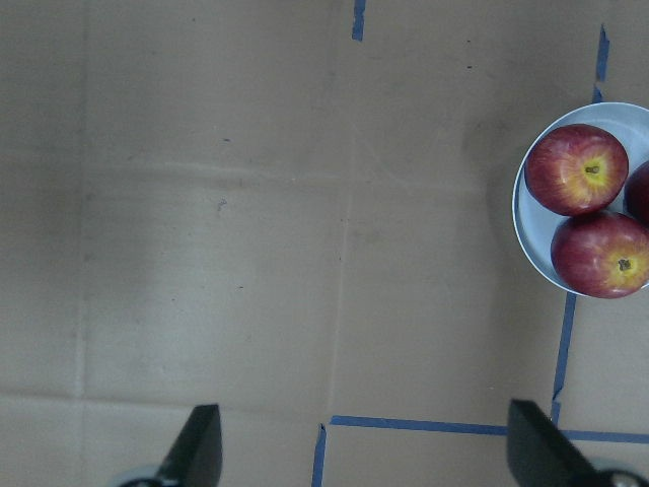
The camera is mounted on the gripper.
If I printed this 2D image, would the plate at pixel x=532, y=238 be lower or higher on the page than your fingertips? The plate at pixel x=532, y=238 is higher in the 2D image.
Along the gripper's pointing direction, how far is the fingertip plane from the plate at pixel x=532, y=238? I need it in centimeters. Approximately 30.4 cm.
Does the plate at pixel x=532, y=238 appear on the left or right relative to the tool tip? Confirmed: right.
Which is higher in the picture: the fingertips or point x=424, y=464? In the picture, the fingertips appear higher than point x=424, y=464.
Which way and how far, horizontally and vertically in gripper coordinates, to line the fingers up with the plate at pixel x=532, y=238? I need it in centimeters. Move 18.7 cm right and 2.9 cm up.
